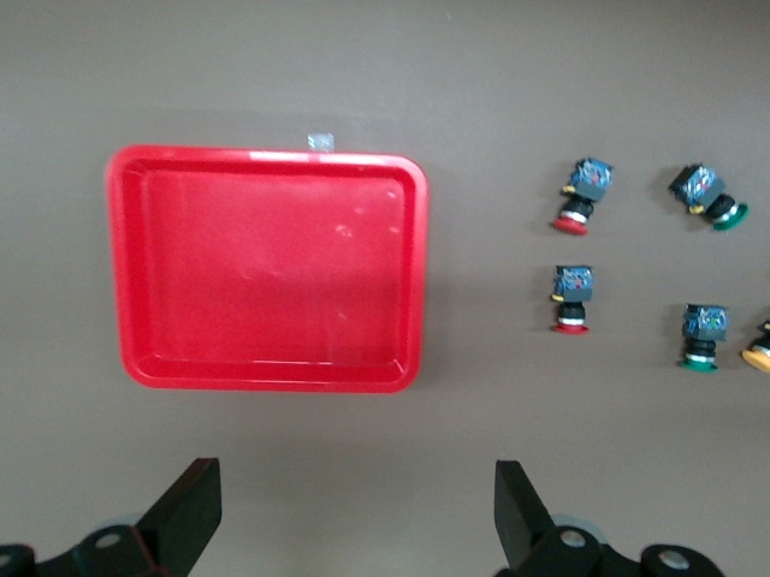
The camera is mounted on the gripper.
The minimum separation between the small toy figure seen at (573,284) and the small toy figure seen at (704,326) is 5 inches.
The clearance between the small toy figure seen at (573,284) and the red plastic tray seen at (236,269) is 6 inches.
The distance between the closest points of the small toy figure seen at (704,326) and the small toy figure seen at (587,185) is 7 inches.
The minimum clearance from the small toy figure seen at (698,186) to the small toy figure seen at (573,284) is 5 inches.
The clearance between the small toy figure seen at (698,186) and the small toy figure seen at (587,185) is 3 inches.
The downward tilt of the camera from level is 79 deg.
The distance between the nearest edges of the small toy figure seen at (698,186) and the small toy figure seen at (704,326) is 3 inches.
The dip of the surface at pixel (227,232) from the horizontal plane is 1 deg.
